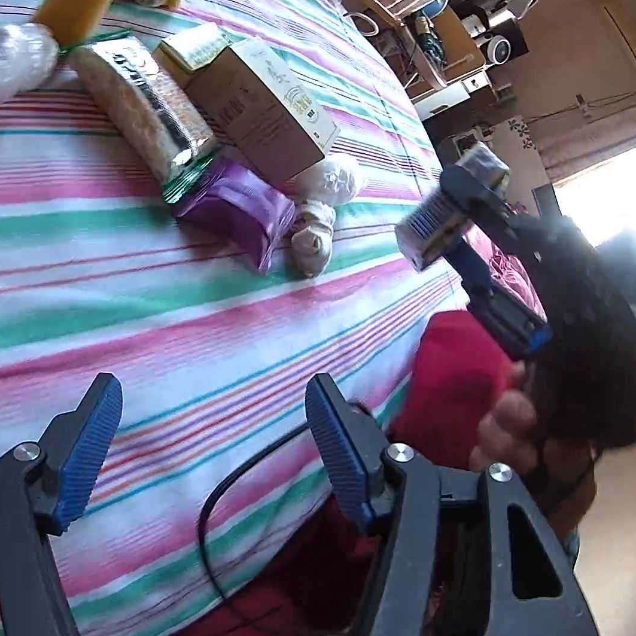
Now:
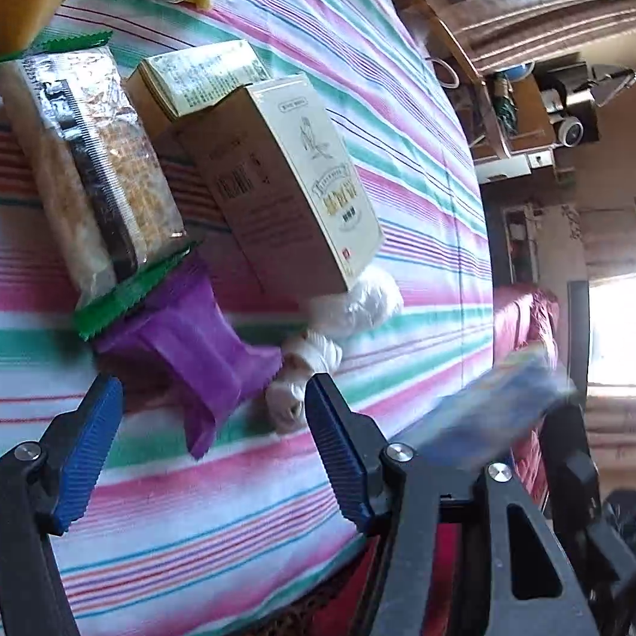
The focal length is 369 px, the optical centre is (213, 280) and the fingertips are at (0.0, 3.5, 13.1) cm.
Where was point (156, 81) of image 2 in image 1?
[173, 51]
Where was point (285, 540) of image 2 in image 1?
[343, 374]
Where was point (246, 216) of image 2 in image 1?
[244, 129]
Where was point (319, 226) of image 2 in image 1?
[295, 119]
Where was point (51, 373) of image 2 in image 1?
[151, 235]
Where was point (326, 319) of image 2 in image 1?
[316, 188]
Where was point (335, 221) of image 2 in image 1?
[304, 117]
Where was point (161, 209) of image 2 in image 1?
[198, 123]
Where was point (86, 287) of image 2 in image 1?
[167, 170]
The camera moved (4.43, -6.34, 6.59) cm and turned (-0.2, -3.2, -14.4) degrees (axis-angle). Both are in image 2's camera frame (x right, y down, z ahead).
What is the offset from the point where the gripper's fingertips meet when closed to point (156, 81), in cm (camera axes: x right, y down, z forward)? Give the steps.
Match in image 1: (173, 51)
Lens distortion: too large to triangulate
Depth by eye ≈ 12.8 cm
Right of the camera ≈ -2.2 cm
Down from the camera ≈ -7.8 cm
Offset = (right, down, depth) − fingertips = (-2.2, -7.8, 12.8) − (0.0, 3.5, 13.1) = (-2.2, -11.3, -0.3) cm
Would the fingertips close on that exact spot? no
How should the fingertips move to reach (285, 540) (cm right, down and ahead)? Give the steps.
Match in image 1: (343, 374)
Lens distortion: too large to triangulate
Depth by eye ≈ 17.6 cm
Right of the camera ≈ 4.3 cm
Down from the camera ≈ 15.4 cm
Offset = (right, down, depth) − fingertips = (4.3, 15.4, 17.6) − (0.0, 3.5, 13.1) = (4.3, 11.9, 4.5) cm
Would the fingertips close on that exact spot? no
